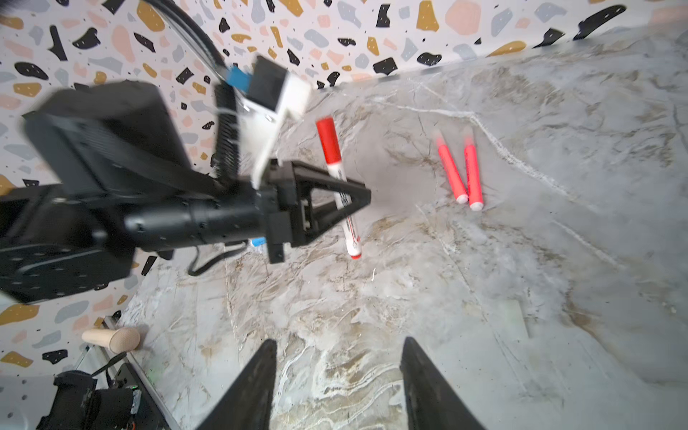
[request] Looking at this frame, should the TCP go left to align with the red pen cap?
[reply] yes
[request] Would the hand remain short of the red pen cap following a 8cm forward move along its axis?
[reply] yes
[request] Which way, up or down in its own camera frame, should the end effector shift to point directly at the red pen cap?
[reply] That's a move up.
